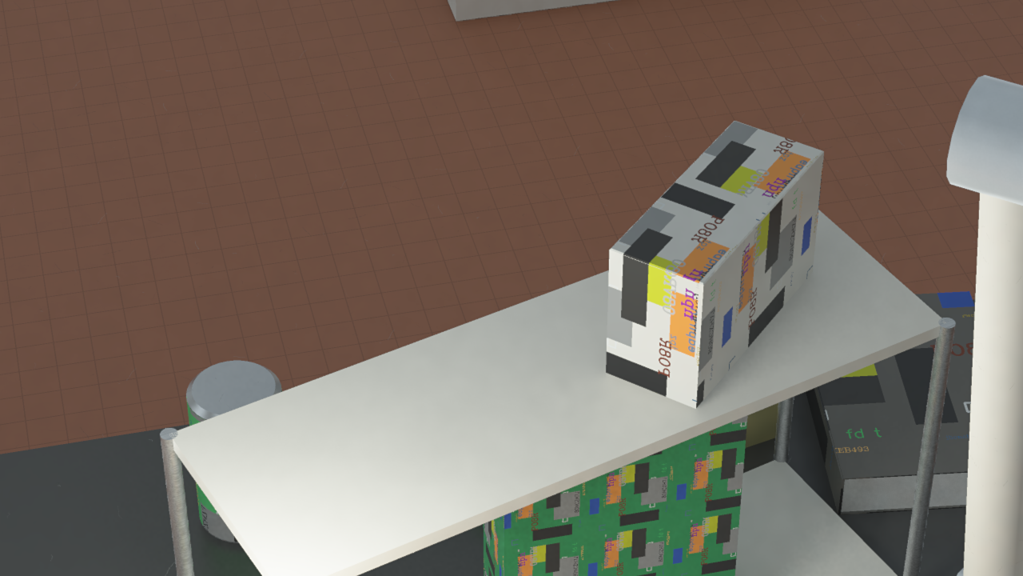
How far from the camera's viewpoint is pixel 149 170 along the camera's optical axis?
3331 millimetres

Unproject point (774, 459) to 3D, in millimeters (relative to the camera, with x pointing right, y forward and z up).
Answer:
(193, 1821, -126)

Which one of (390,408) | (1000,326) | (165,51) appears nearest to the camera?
(1000,326)

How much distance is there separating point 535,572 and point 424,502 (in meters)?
0.188

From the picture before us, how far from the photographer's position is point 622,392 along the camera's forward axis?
1.516 m

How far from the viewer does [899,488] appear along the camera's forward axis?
1778mm

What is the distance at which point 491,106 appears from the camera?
3.448 m

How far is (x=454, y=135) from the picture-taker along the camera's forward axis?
3.393 metres

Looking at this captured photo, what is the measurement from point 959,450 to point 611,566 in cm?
31.6

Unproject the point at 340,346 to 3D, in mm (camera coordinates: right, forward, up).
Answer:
(-211, 3044, -72)

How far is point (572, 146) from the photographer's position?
337.4 centimetres

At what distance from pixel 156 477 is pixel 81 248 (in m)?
1.423

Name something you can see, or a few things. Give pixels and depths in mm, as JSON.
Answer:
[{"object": "box", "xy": [712, 262], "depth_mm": 1458}]

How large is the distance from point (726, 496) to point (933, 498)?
24.7 centimetres

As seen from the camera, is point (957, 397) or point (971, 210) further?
point (971, 210)

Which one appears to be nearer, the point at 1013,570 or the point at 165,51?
the point at 1013,570

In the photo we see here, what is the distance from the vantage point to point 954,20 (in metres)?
3.618

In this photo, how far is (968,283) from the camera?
3139 mm
